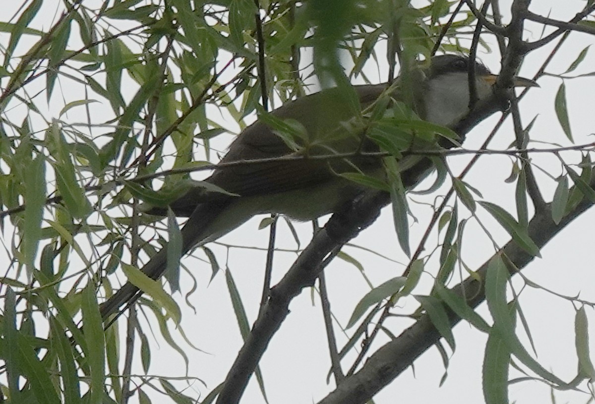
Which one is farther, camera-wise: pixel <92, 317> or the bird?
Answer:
bird
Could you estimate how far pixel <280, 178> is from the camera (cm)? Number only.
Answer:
71.5
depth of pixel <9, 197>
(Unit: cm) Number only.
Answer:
58.5
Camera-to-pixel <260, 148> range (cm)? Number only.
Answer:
72.5
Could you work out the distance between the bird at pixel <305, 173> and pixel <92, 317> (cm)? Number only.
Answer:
22.4
